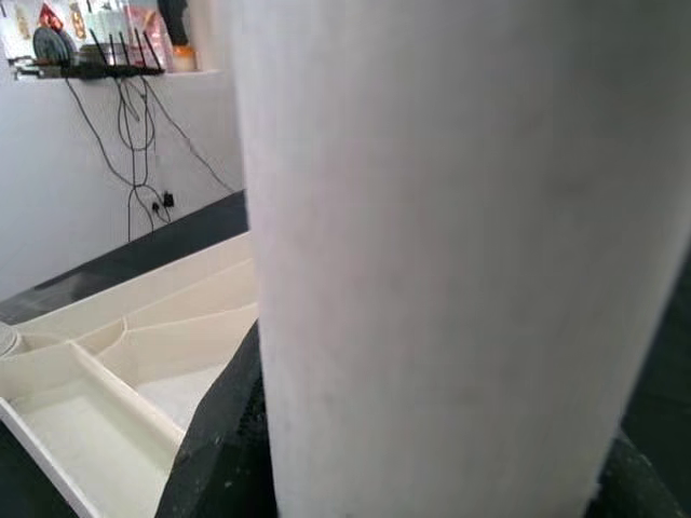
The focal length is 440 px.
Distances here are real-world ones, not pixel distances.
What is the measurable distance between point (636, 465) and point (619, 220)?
0.044 metres

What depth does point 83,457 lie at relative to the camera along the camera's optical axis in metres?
0.240

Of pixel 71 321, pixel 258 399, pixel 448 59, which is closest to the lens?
pixel 448 59

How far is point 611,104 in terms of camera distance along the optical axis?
4.1 cm

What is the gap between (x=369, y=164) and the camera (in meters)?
0.046

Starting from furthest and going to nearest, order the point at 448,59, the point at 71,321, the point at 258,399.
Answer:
the point at 71,321 → the point at 258,399 → the point at 448,59

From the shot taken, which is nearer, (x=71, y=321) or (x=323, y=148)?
(x=323, y=148)

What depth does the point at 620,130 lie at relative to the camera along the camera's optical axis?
4.2 cm

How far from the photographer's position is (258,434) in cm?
6.4

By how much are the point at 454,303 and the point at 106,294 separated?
1.233 ft

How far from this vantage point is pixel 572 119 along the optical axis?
4.2 cm

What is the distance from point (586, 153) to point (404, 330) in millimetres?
26

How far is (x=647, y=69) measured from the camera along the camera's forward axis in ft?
0.132

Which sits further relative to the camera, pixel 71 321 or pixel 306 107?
pixel 71 321

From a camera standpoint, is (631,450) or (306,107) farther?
(631,450)

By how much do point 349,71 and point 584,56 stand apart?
2.2 centimetres

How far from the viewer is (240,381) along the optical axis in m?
0.071

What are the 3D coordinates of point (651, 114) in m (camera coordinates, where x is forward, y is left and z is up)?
(0.042, -0.030, 0.014)

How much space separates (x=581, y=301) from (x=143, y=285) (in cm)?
38.5

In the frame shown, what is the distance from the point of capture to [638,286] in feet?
0.170

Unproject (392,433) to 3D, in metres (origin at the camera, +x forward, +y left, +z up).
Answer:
(0.054, -0.006, -0.022)

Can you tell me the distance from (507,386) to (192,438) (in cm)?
4.6

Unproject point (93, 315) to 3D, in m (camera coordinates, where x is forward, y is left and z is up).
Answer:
(0.339, 0.193, -0.048)
